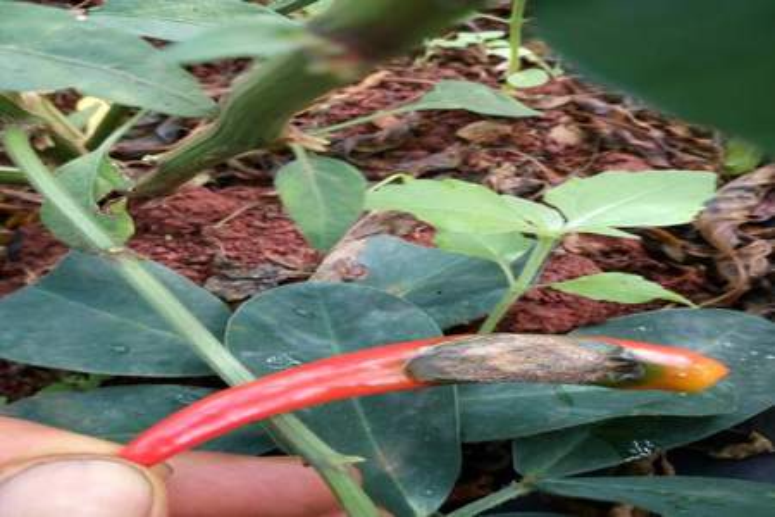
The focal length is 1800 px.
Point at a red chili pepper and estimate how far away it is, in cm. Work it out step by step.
Pixel: (419, 376)
Endpoints: (119, 454), (713, 361)
Span in the image = √((713 − 119)² + (454 − 361)²) = 601 px
Actual span ≈ 9.0 cm
Distance from the camera = focal length × actual span / span in the image = 1800 × 9.0 / 601 = 27.0 cm
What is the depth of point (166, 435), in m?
0.269
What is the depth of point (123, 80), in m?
0.285
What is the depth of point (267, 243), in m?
0.396
